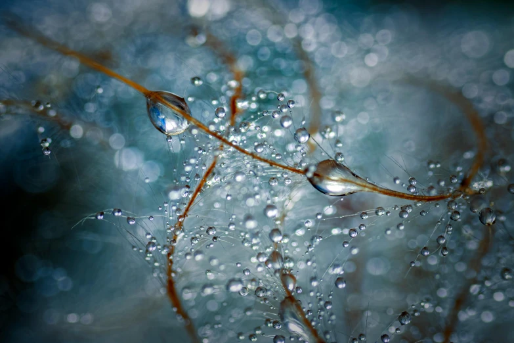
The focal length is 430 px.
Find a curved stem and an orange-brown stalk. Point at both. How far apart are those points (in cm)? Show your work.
Curved stem: at (467, 286), depth ~ 2.4 cm
Orange-brown stalk: at (198, 123), depth ~ 2.2 cm
Offset in the image plane ~ 1.7 cm
Depth offset = 2.4 - 2.2 = 0.2 cm
Distance = sqrt(offset in the image plane**2 + depth offset**2) = sqrt(1.7**2 + 0.2**2) = 1.7 cm
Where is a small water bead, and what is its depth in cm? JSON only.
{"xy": [335, 179], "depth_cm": 2.0}
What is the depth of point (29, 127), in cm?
2.4
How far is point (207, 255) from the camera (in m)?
0.02
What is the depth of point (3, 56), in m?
0.02
